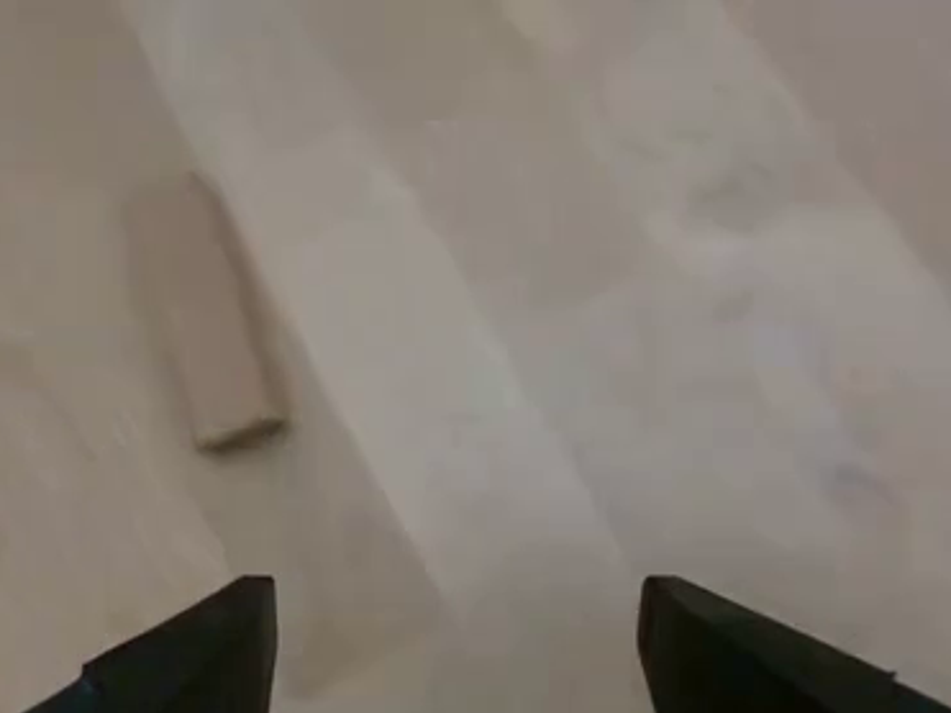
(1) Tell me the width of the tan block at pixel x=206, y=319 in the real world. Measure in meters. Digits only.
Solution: 0.030
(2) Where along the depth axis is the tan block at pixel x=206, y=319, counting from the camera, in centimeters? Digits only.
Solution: 23.3
